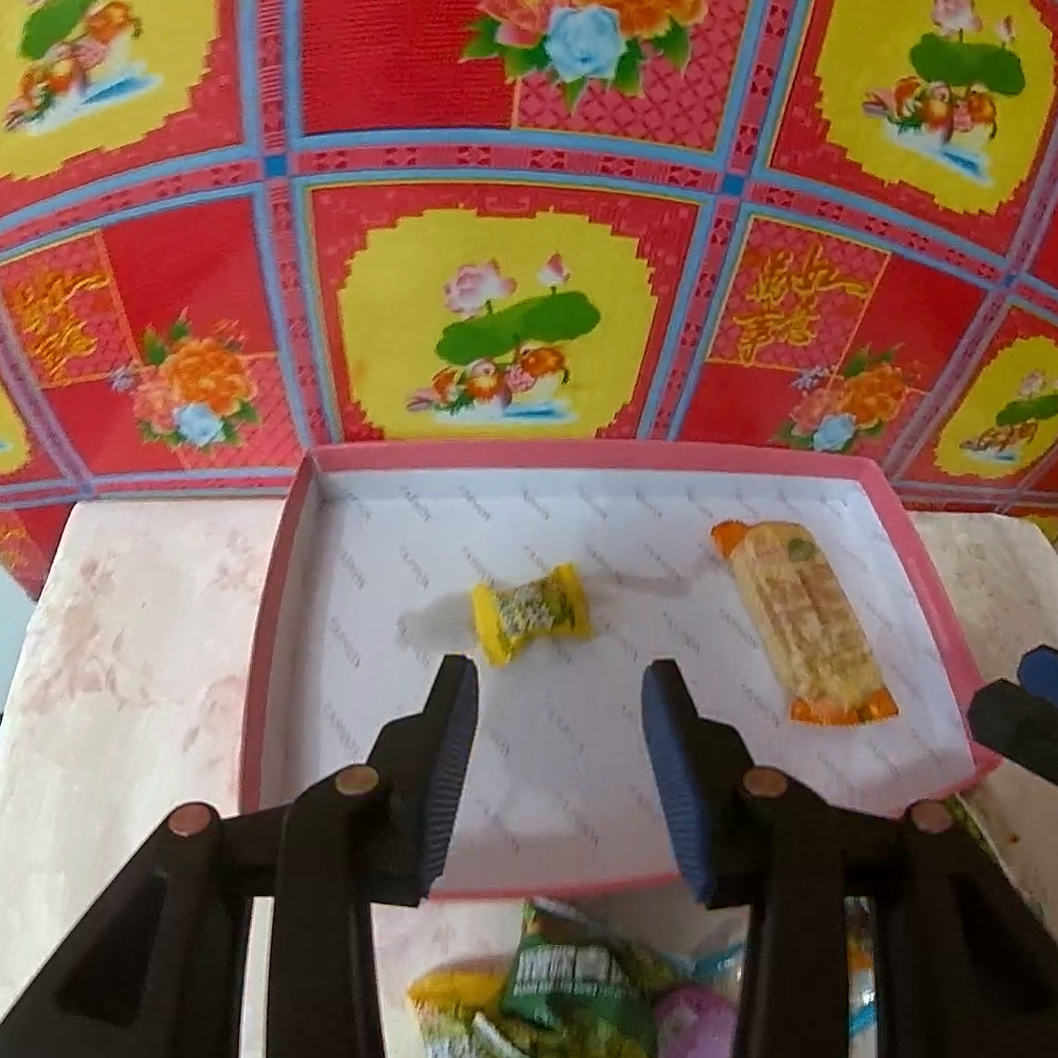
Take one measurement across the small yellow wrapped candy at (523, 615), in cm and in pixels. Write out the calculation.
Physical size ≈ 4.4 cm
Edges: (475, 628), (587, 600)
Size in pixels = √((587 − 475)² + (628 − 600)²) = 115 px
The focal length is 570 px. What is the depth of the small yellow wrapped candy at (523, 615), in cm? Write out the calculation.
Depth = focal length × physical size ÷ size in pixels = 570 × 4.4 ÷ 115 = 21.8 cm
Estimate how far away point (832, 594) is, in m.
0.219
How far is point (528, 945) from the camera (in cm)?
13.3
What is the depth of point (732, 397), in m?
0.232
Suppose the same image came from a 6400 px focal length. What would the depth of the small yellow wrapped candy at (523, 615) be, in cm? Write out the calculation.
Depth = focal length × physical size ÷ size in pixels = 6400 × 4.4 ÷ 115 = 244.9 cm
